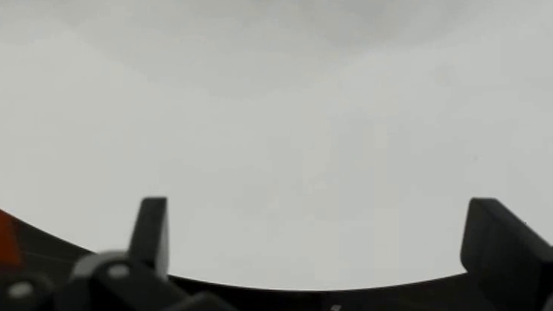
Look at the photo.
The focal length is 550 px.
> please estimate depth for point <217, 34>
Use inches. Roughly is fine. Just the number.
12
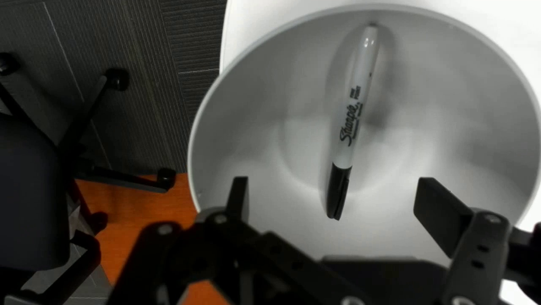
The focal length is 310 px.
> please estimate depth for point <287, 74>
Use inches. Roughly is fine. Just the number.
7
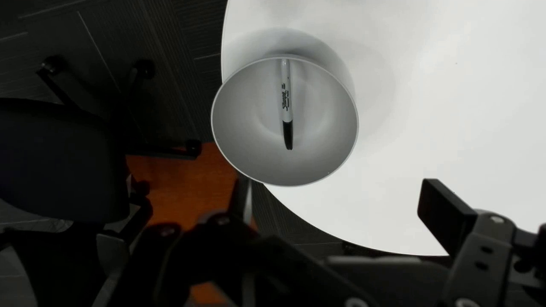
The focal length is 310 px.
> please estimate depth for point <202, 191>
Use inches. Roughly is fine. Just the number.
57
